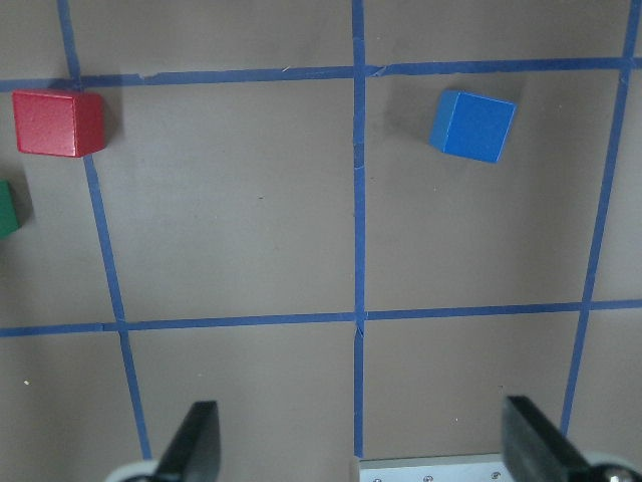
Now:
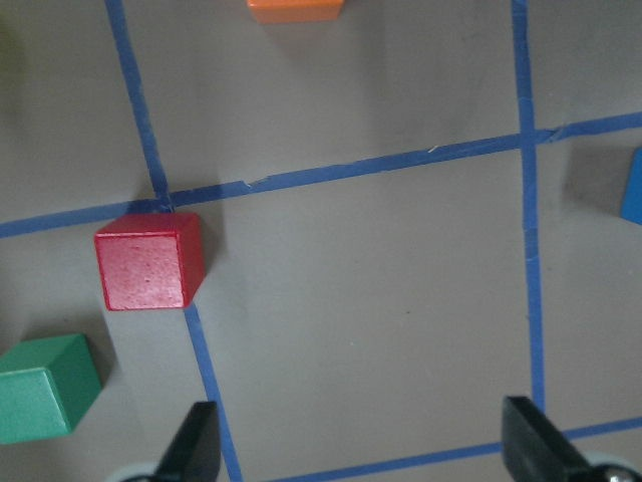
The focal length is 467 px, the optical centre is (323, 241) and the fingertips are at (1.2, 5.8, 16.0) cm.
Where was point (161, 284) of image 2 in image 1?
[60, 136]
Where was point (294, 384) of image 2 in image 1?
[169, 244]
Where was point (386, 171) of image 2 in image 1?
[249, 81]
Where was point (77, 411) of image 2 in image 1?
out of view
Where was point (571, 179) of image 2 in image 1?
[391, 108]
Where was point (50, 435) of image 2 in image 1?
out of view
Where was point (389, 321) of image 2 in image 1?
[246, 203]
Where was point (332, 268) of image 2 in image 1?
[203, 153]
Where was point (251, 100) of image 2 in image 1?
[148, 12]
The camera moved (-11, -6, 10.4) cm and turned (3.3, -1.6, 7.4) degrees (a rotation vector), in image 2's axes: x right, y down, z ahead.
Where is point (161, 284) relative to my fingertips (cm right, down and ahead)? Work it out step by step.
Match in image 1: (60, 136)
Lens distortion: small
Corrected for the turn = (60, 136) rotated by (-3.3, 1.6, -7.4) degrees = (70, 198)
Parallax in x = 70 - 161 = -91 px
Pixels from centre = 70 - 323 = -253 px
Depth = (focal length * move right - pixels from centre * move ahead) / parallax = (467 * (-11) - (-253) * 10.4) / (-91) = (-5137 - (-2631.2)) / (-91) = -2505.8 / (-91) = 27.5 cm
Right of the camera = (x - centre x) * depth / focal length = (161 - 323) * 27.5 / 467 = -9.5 cm
Down from the camera = (y - centre y) * depth / focal length = (284 - 241) * 27.5 / 467 = 2.5 cm
From the fingertips = (right, down, depth) - fingertips = (-9.5, 2.5, 27.5) - (1.2, 5.8, 16.0) = (-10.7, -3.3, 11.5) cm
Between the fingers? no
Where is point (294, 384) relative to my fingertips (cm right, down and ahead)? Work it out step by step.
Match in image 1: (169, 244)
Lens distortion: small
Corrected for the turn = (169, 244) rotated by (-3.3, 1.6, -7.4) degrees = (186, 290)
Parallax in x = 186 - 294 = -108 px
Pixels from centre = 186 - 323 = -137 px
Depth = (focal length * move right - pixels from centre * move ahead) / parallax = (467 * (-11) - (-137) * 10.4) / (-108) = (-5137 - (-1424.8)) / (-108) = -3712.2 / (-108) = 34.4 cm
Right of the camera = (x - centre x) * depth / focal length = (294 - 323) * 34.4 / 467 = -2.1 cm
Down from the camera = (y - centre y) * depth / focal length = (384 - 241) * 34.4 / 467 = 10.5 cm
From the fingertips = (right, down, depth) - fingertips = (-2.1, 10.5, 34.4) - (1.2, 5.8, 16.0) = (-3.3, 4.7, 18.4) cm
Between the fingers? no
